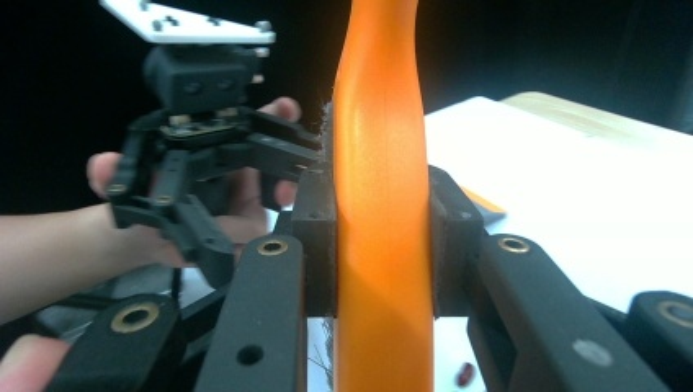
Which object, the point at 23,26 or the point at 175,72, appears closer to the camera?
the point at 175,72

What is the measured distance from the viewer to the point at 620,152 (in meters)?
0.392

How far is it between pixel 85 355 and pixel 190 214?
103 millimetres

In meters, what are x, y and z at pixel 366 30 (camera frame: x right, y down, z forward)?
(0.005, -0.042, 0.089)

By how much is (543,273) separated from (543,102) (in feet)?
1.911

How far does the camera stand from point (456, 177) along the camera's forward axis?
0.413m

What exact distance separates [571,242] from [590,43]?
4.241 ft

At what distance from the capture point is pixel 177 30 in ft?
0.589

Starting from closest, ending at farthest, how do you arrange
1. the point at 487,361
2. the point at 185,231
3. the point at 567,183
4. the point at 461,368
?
the point at 487,361 < the point at 185,231 < the point at 461,368 < the point at 567,183

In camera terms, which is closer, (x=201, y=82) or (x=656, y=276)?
(x=201, y=82)

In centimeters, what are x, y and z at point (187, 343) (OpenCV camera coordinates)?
(-2.8, 2.6, 6.3)

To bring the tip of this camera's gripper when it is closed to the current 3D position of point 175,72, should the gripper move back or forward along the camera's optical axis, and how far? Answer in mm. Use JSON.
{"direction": "forward", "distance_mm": 70}

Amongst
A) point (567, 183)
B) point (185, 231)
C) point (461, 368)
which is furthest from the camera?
point (567, 183)

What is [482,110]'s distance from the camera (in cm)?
54.2

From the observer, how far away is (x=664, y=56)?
1.154 meters

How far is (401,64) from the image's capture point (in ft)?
0.289

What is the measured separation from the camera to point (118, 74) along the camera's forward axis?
2.963 feet

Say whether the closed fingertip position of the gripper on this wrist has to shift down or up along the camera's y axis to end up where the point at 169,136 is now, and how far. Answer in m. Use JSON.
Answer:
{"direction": "up", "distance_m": 0.039}

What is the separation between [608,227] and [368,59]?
0.318m

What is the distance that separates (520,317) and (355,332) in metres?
0.037

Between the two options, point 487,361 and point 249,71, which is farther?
point 249,71

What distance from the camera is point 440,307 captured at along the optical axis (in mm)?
82

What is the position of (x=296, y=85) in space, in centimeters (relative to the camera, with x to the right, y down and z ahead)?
(-15.8, -35.3, 113.9)

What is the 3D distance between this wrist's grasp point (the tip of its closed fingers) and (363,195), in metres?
0.031

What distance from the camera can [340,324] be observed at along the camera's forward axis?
0.083 m

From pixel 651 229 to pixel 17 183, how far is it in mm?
1329

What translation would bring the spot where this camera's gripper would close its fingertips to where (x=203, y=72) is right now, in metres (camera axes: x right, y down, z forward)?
(-0.086, -0.073, 0.080)
